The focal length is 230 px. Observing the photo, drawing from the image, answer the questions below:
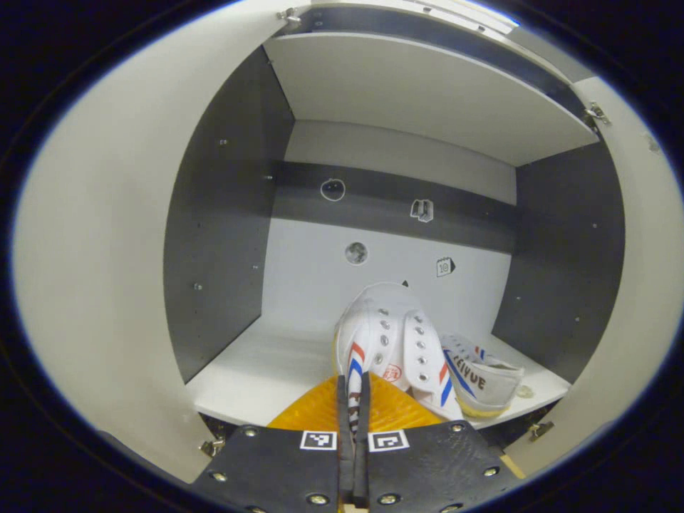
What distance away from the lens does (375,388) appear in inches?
3.81

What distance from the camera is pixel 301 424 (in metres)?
0.069

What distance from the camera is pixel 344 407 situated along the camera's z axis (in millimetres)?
84

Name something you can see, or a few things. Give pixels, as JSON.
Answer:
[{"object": "held shoe", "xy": [387, 342]}]

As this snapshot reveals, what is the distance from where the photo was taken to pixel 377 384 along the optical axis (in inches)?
3.96

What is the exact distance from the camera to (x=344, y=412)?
0.264 feet
